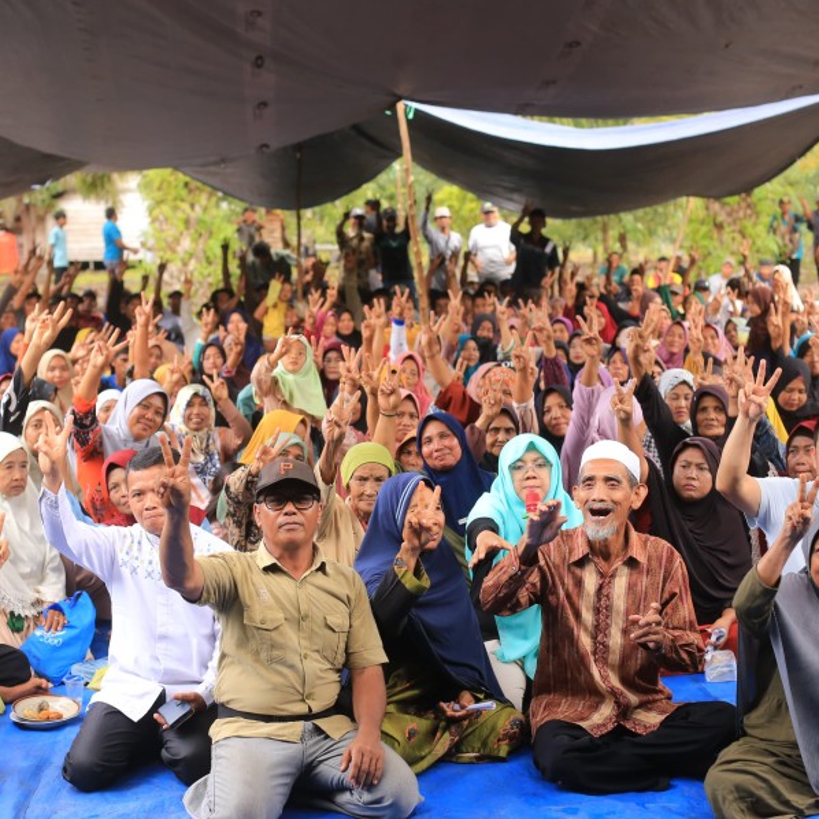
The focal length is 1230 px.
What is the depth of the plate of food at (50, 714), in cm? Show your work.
Opposite edges: (9, 714), (81, 709)
Actual size ≈ 26.1 cm
Size in pixels = sqrt((81 - 9)^2 + (714 - 709)^2) = 72 px
Distance = focal length * actual size / size in pixels = 1230 * 26.1 / 72 = 445.9 cm
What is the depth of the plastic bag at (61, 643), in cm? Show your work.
Opposite edges: (89, 595), (38, 674)
Actual size ≈ 37.2 cm
Size in pixels = sqrt((89 - 38)^2 + (674 - 595)^2) = 94 px
Distance = focal length * actual size / size in pixels = 1230 * 37.2 / 94 = 486.8 cm
